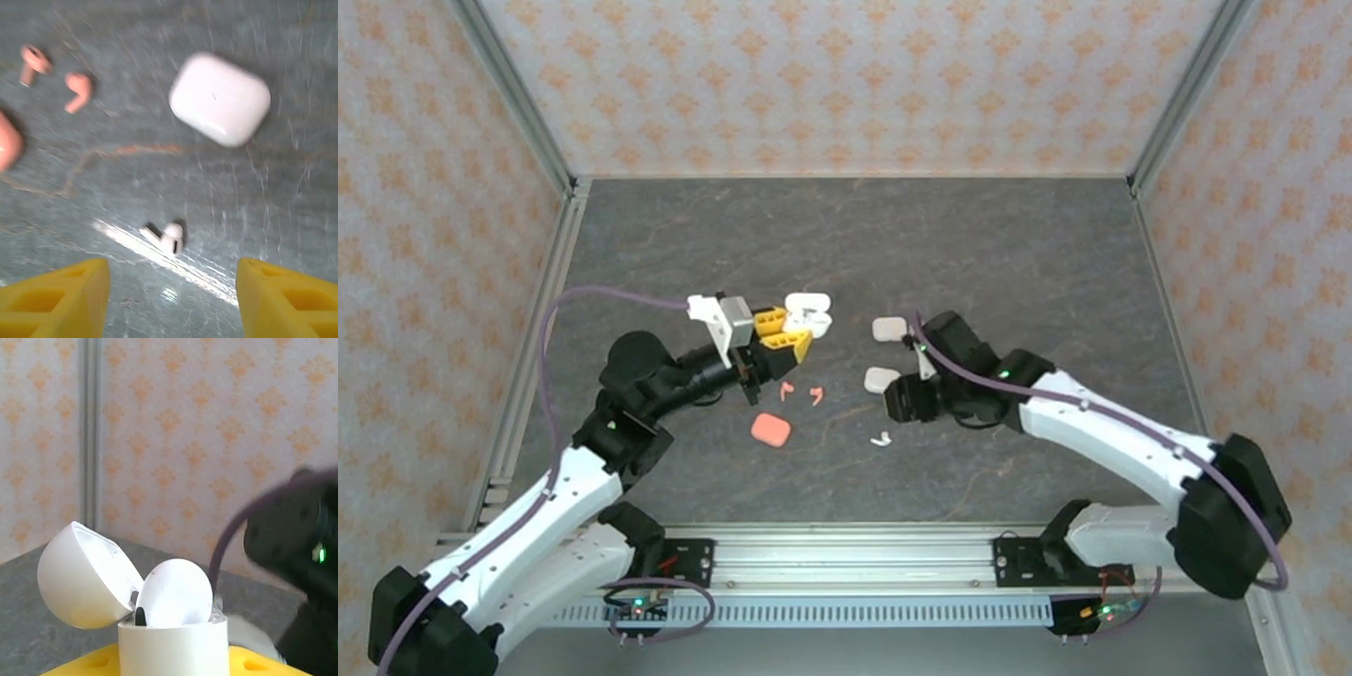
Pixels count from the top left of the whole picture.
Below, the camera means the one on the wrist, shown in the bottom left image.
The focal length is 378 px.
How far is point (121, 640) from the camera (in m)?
0.068
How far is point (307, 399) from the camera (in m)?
0.674
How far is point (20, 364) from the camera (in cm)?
69.8
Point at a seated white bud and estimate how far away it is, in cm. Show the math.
Pixel: (175, 592)
Endpoints: (139, 595), (211, 590)
Apparent size = sqrt((211 - 139)^2 + (595 - 590)^2) = 72 px
Actual size: about 1.4 cm
Distance = focal length * actual size / apparent size = 378 * 1.4 / 72 = 7.3 cm
